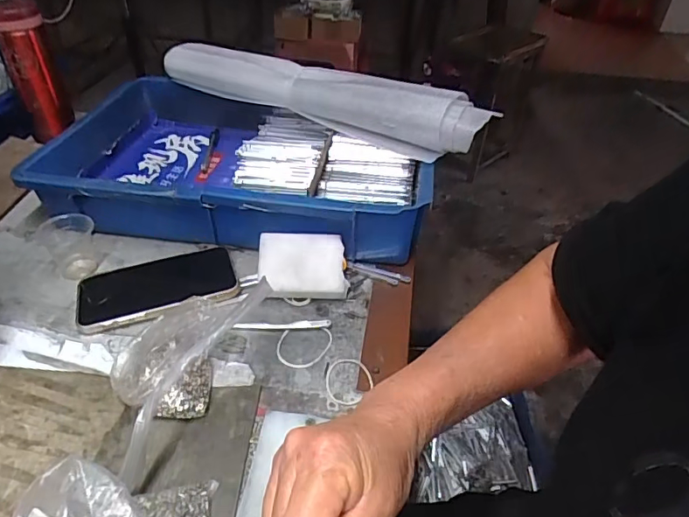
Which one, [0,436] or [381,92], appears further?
[381,92]

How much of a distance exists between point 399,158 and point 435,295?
2.832 feet

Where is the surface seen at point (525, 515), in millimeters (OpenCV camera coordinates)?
(110, 157, 311)

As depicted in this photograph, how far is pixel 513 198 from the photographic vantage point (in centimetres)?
167.2

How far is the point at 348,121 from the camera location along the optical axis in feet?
1.799

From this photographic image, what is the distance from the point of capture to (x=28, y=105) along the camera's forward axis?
62.4cm

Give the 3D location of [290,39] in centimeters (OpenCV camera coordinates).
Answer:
(-16.6, -67.2, 154.7)

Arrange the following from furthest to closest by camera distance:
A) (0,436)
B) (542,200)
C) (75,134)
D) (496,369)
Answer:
(542,200) > (75,134) > (0,436) > (496,369)

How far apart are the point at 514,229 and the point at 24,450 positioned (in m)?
1.415

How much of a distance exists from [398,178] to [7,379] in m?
0.392

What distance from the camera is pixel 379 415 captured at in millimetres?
281

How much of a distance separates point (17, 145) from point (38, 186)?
7.15 inches

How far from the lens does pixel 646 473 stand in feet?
0.693

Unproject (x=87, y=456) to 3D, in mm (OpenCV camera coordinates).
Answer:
(-184, 141, 355)

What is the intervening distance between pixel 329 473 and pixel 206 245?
1.126 feet

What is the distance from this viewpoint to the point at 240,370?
0.417 m

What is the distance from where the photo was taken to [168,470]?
350mm

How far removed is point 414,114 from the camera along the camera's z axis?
0.504 meters

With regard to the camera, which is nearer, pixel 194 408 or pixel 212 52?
pixel 194 408

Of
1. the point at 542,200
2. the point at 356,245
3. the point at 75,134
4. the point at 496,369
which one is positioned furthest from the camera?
the point at 542,200

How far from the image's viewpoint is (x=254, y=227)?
1.656ft

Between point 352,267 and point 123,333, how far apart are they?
0.223 metres

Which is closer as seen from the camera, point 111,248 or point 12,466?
point 12,466
